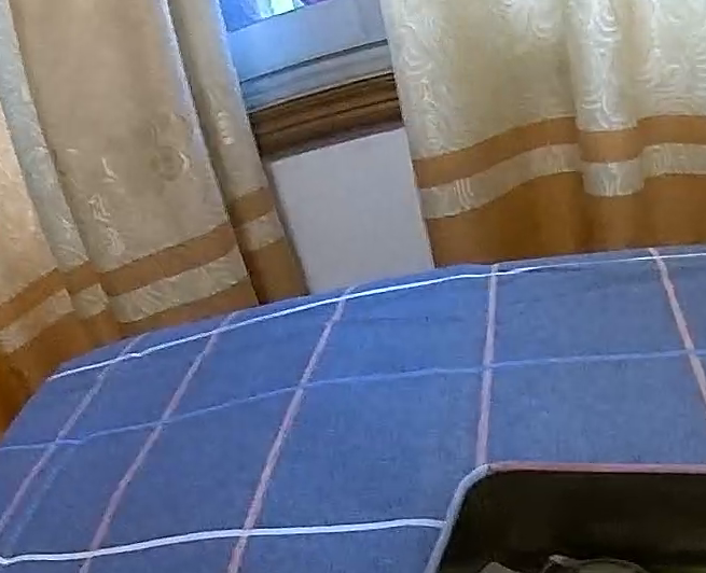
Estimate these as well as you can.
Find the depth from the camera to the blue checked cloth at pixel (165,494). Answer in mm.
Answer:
~282 millimeters
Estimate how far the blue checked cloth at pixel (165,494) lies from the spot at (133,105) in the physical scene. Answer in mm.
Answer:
~476 millimeters
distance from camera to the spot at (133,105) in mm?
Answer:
~638 millimeters
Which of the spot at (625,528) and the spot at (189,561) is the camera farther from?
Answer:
The spot at (189,561)
